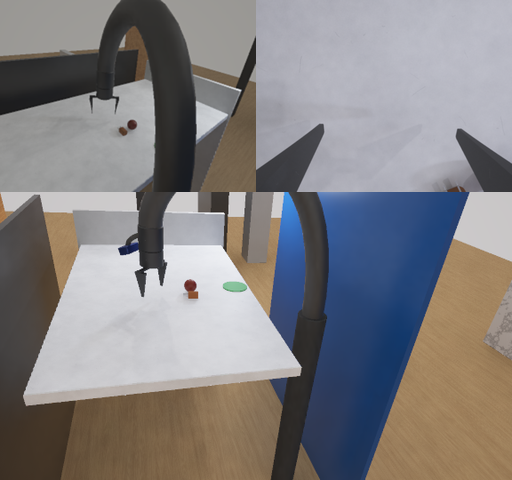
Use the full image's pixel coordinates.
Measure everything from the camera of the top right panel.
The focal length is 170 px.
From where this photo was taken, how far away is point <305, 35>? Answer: 13.3 centimetres.
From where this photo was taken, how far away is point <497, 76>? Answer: 14.3 centimetres.
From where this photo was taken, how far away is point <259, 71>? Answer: 14.2 centimetres.
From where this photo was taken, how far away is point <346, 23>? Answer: 13.0 centimetres.
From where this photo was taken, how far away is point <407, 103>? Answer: 15.1 centimetres.
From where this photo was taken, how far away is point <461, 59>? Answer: 13.9 centimetres.
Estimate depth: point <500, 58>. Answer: 13.9 centimetres.
